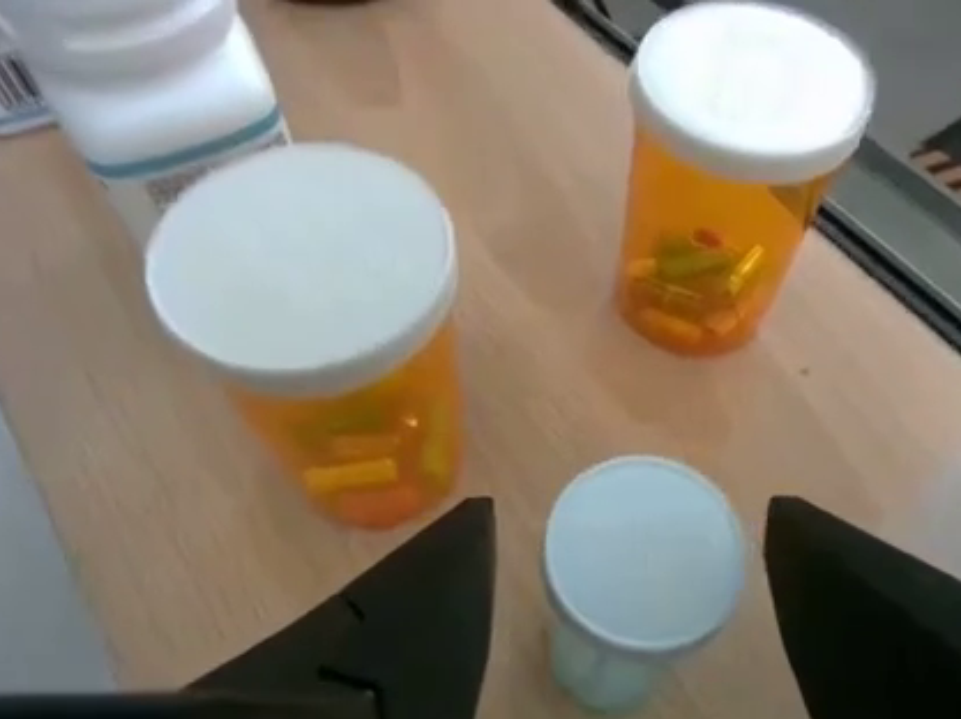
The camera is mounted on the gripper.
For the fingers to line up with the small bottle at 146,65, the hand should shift 86 mm to the left.
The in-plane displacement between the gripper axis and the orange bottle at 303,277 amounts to 51 mm to the left and 36 mm up.
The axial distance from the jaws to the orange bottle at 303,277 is 12 mm.
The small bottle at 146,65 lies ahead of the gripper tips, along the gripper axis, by 46 mm.
